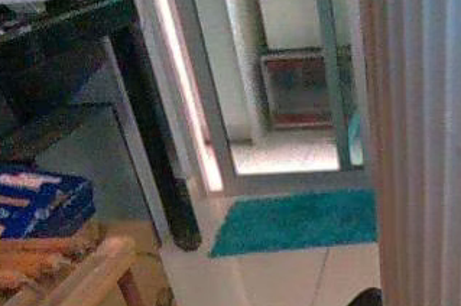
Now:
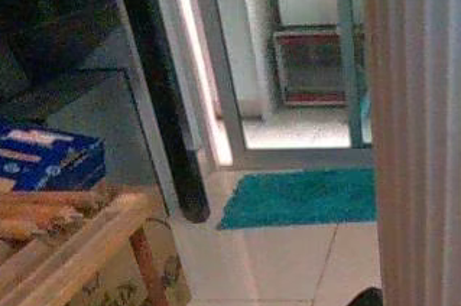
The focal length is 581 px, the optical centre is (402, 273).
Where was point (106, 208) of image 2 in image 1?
[93, 253]
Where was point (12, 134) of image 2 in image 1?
[0, 179]
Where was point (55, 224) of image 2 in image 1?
[43, 272]
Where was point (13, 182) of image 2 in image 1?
[2, 228]
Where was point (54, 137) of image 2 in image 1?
[42, 180]
